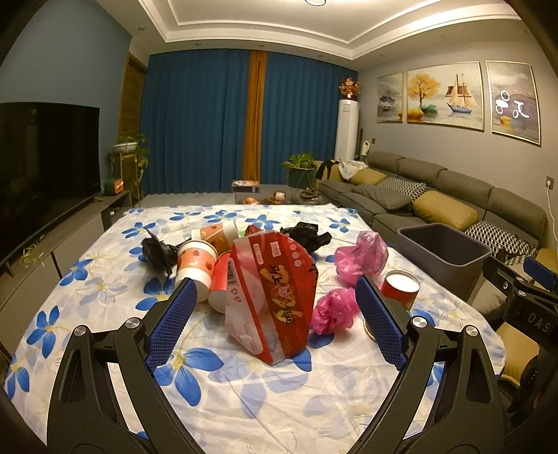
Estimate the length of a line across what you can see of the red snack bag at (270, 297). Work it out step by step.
Real span ~ 10.7 cm
Opposite edges: (225, 295), (314, 299)
Span in pixels = sqrt((314 - 225)**2 + (299 - 295)**2) = 89 px
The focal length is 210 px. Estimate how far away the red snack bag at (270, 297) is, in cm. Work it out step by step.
Depth = focal length * real span / span in pixels = 210 * 10.7 / 89 = 25.2 cm
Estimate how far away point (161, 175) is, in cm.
300.6
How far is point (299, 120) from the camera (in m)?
3.195
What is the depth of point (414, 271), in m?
0.397
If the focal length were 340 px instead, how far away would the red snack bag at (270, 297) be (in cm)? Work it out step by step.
Depth = focal length * real span / span in pixels = 340 * 10.7 / 89 = 40.9 cm
